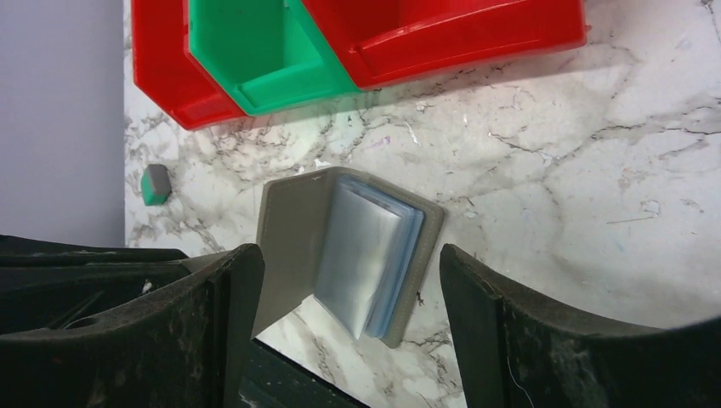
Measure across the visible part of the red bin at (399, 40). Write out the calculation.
True size ≈ 12.2 cm
Edges: (330, 44), (582, 44)
Size in the image = 582 − 330 = 252 px
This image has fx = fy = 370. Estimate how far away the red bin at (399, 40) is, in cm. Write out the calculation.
Depth = focal length × true size ÷ size in the image = 370 × 12.2 ÷ 252 = 17.9 cm
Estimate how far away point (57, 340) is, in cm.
5.2
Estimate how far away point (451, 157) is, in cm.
21.9
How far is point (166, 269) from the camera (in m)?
0.178
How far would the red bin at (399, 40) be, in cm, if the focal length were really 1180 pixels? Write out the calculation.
Depth = focal length × true size ÷ size in the image = 1180 × 12.2 ÷ 252 = 57.1 cm
